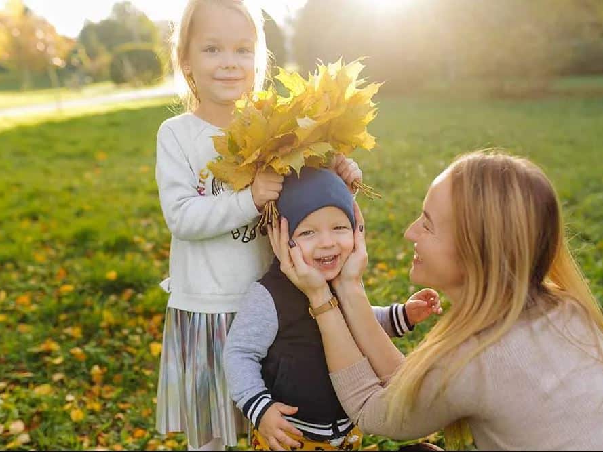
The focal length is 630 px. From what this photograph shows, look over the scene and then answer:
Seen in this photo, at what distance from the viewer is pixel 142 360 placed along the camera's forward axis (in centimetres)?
384

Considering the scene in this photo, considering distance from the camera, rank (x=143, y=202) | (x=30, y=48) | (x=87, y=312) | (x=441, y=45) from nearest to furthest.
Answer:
(x=87, y=312), (x=143, y=202), (x=441, y=45), (x=30, y=48)

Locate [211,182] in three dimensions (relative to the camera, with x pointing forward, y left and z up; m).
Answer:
(2.08, 0.30, 0.14)

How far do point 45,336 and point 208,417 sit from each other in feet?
7.29

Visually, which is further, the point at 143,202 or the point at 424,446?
the point at 143,202

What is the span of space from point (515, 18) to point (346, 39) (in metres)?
5.55

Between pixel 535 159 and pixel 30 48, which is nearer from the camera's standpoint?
pixel 535 159

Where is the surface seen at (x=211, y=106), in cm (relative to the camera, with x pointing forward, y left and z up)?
(217, 31, 41)

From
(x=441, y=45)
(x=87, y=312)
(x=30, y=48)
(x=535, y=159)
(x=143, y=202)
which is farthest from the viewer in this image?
(x=30, y=48)

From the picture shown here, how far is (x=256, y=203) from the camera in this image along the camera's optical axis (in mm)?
1907

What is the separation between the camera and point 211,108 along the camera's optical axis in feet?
7.11

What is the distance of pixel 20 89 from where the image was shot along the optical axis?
34133mm

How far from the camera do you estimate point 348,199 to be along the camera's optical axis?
75.8 inches

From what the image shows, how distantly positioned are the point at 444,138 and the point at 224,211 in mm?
8393

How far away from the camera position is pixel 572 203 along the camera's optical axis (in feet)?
20.1

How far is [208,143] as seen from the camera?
6.85ft

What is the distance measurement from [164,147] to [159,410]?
0.98m

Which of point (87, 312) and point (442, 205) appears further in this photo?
point (87, 312)

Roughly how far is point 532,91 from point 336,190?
581 inches

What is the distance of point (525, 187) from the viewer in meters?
1.62

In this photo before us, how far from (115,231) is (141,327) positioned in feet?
5.37

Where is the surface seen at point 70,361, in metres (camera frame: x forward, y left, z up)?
(3.80, 1.38, -0.81)

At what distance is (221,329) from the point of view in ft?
6.94
